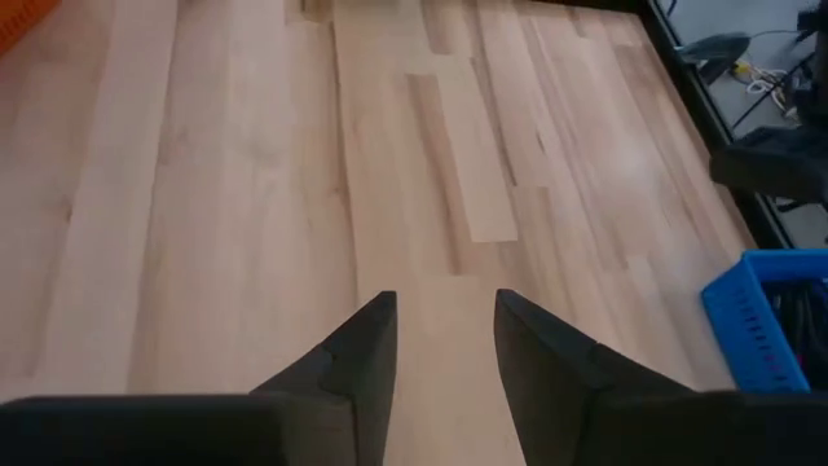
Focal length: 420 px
> Please estimate how far the blue basket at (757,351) lies ahead of the gripper tips along its pointing axis.
16.0 cm.
> sideways + vertical offset from gripper axis to the blue basket
Right: 24.4 cm, down: 13.2 cm.
